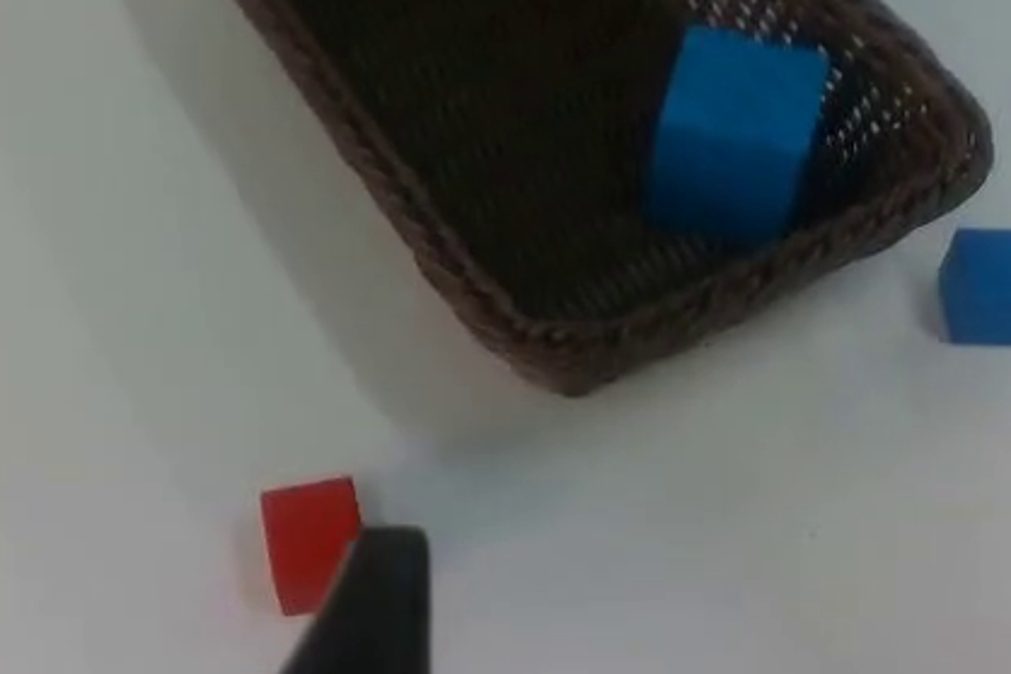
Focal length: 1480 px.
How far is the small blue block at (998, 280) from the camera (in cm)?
49.3
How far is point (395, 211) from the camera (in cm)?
46.7
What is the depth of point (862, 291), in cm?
52.4
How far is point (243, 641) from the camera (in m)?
0.449
